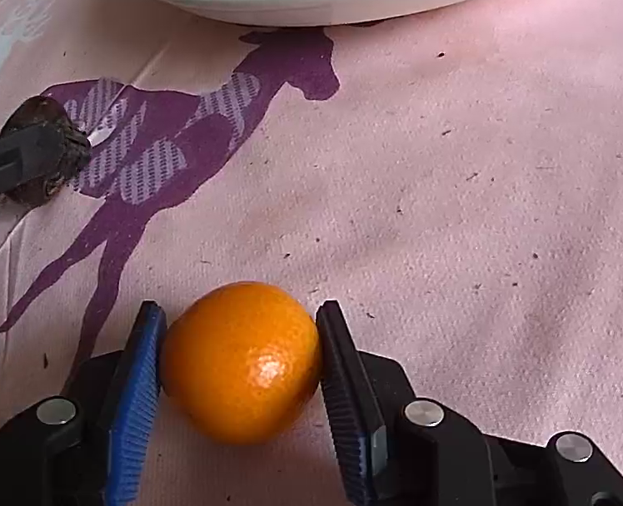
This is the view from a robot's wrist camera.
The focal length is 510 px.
proximity winner the surface at <595, 297> vs the surface at <39, 200> = The surface at <595, 297>
proximity winner the surface at <333, 1> vs the surface at <474, 339> = The surface at <474, 339>
proximity winner the surface at <527, 248> vs the surface at <97, 36> = The surface at <527, 248>
camera depth of the surface at <436, 276> = 5.2 inches
the surface at <333, 1> to the surface at <97, 36> straight line = 6.5 inches
